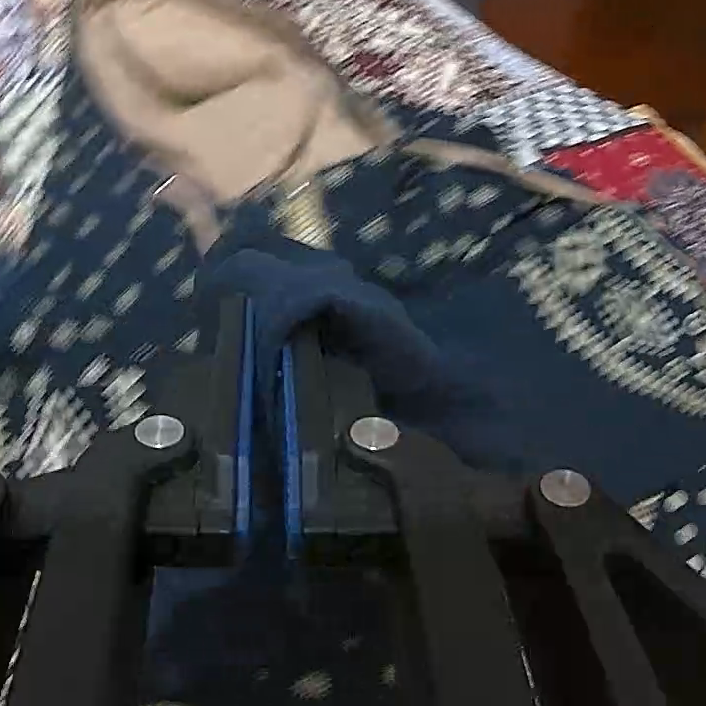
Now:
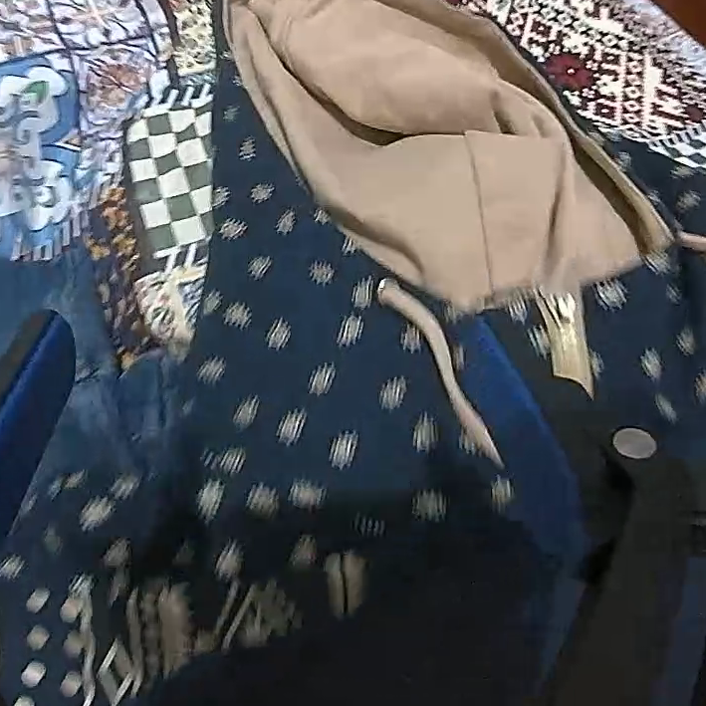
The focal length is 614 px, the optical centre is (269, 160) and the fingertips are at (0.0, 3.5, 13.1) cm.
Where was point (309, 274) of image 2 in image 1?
[116, 184]
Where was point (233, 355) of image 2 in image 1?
[54, 240]
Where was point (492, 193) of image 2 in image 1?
[257, 119]
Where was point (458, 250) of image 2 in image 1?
[229, 160]
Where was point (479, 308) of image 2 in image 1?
[239, 196]
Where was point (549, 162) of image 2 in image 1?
[305, 97]
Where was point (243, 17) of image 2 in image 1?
[92, 18]
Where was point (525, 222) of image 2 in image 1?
[281, 137]
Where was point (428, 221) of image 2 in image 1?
[208, 144]
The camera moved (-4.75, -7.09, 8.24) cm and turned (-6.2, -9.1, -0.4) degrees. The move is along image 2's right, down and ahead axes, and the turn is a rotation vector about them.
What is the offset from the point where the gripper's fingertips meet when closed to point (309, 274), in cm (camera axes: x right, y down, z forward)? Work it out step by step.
Same point in image 1: (116, 184)
Lens distortion: small
Corrected for the turn = (116, 184) rotated by (6.2, 9.1, 0.4) degrees = (216, 117)
Parallax in y = 117 - 274 = -157 px
Pixels from centre = 117 - 160 = -43 px
Depth = (focal length * move down - pixels from centre * move ahead) / parallax = (614 * (-7.09) - (-43) * 8.24) / (-157) = (-4353.26 - (-354.32)) / (-157) = -3998.94 / (-157) = 25.5 cm
Right of the camera = (x - centre x) * depth / focal length = (309 - 269) * 25.5 / 614 = 1.7 cm
Down from the camera = (y - centre y) * depth / focal length = (274 - 160) * 25.5 / 614 = 4.7 cm
From the fingertips = (right, down, depth) - fingertips = (1.7, 4.7, 25.5) - (0.0, 3.5, 13.1) = (1.7, 1.2, 12.4) cm
Between the fingers? no
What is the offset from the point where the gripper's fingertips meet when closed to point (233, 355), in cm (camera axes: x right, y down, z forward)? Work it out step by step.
Same point in image 1: (54, 240)
Lens distortion: small
Corrected for the turn = (54, 240) rotated by (6.2, 9.1, 0.4) degrees = (160, 170)
Parallax in y = 170 - 355 = -185 px
Pixels from centre = 170 - 160 = 10 px
Depth = (focal length * move down - pixels from centre * move ahead) / parallax = (614 * (-7.09) - 10 * 8.24) / (-185) = (-4353.26 - 82.4) / (-185) = -4435.66 / (-185) = 24.0 cm
Right of the camera ~ -1.5 cm
Down from the camera ~ 7.9 cm
From the fingertips = (right, down, depth) - fingertips = (-1.5, 7.9, 24.0) - (0.0, 3.5, 13.1) = (-1.5, 4.4, 10.9) cm
Between the fingers? no
